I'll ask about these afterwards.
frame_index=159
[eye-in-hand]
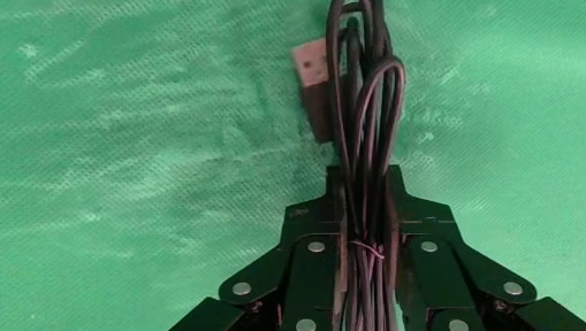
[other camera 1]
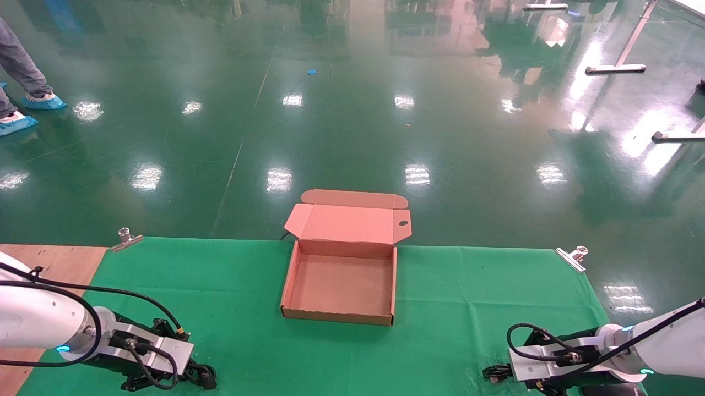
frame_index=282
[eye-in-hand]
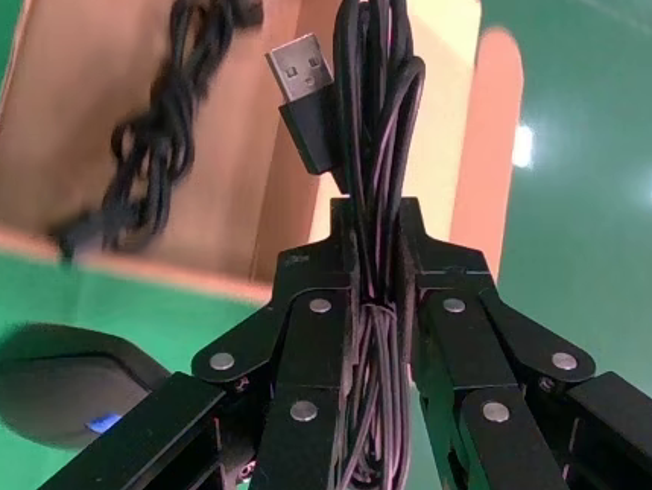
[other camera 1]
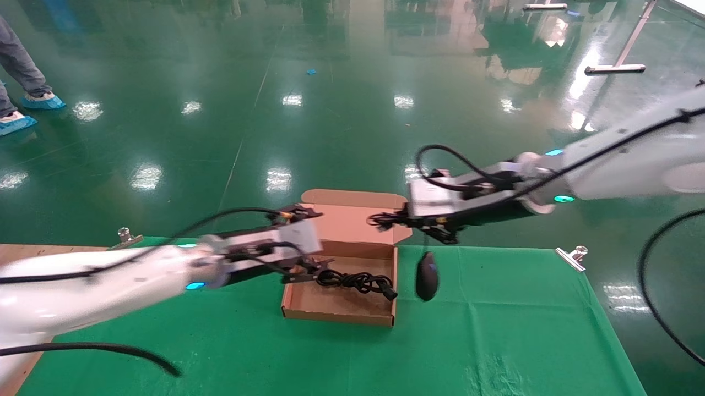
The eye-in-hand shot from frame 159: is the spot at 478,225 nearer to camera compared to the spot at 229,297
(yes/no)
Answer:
no
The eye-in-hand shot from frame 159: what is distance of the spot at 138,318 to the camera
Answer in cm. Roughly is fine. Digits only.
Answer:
16
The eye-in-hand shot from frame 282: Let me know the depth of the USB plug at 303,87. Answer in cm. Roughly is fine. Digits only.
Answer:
15
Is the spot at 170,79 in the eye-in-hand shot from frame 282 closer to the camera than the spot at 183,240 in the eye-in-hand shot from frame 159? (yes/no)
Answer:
no
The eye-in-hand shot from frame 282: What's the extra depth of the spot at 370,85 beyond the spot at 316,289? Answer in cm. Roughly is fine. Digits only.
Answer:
2
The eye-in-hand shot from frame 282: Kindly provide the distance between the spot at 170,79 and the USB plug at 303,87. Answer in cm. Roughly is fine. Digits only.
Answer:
26
